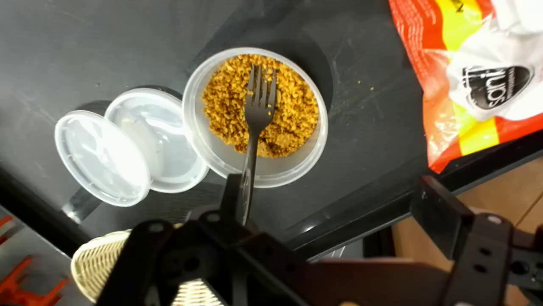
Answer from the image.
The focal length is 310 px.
Q1. The spot at (138, 52) — depth?
A1. 28.3cm

Q2. Please tell me the depth of the spot at (292, 224) as seen from the camera.
A2. 34.5cm

Q3. how far away is the spot at (60, 91) from the camera in this shot
A3. 32.4cm

Q4. What is the depth value of the spot at (68, 241)?
A4. 43.9cm

Q5. Calculate the distance from the spot at (292, 224) to the spot at (60, 91).
A5. 28.3cm

